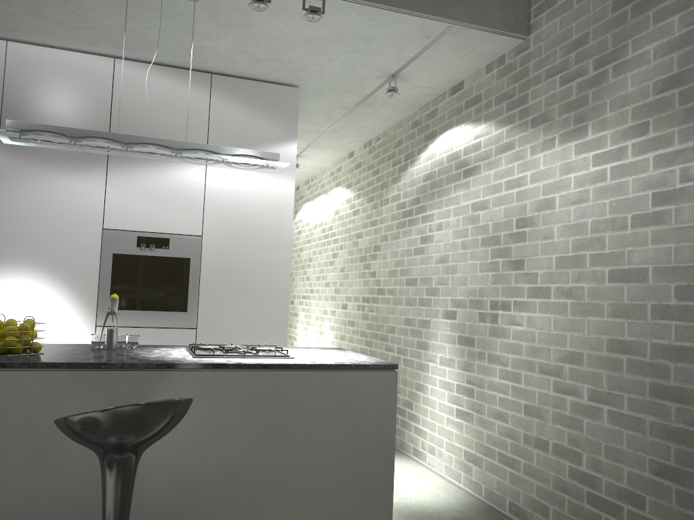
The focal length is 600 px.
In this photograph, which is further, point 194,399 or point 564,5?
point 564,5

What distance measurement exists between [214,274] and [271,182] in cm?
85

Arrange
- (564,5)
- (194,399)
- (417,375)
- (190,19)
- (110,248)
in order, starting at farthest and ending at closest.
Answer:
(417,375) → (110,248) → (190,19) → (564,5) → (194,399)

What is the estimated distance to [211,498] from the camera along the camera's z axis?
2649 millimetres

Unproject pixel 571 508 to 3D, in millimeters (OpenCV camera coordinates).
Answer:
(1191, 1316, 3185)

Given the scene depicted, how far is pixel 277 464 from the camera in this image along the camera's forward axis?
2754 millimetres

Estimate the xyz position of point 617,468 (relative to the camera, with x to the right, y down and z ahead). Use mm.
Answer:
(1307, 1012, 2909)

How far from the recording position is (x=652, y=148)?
283 cm

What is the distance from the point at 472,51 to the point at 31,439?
3.42 meters

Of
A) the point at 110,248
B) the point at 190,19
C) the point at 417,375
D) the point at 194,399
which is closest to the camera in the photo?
the point at 194,399

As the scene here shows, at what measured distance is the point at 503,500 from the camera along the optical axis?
3.76 meters

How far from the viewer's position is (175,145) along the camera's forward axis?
3.30 metres

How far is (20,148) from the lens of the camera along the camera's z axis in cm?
417

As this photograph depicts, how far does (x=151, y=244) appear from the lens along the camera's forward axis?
4.40 meters

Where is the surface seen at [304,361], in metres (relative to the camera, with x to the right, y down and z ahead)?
(-0.21, 0.49, 2.92)

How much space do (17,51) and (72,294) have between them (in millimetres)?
1740

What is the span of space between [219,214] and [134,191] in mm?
630

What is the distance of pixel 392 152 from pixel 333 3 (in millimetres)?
2420

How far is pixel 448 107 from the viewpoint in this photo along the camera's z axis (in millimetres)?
4764

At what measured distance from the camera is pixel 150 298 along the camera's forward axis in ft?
14.4

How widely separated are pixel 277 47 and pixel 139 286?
1.97m

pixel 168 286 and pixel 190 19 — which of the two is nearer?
pixel 190 19

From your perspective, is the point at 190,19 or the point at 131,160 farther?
the point at 131,160
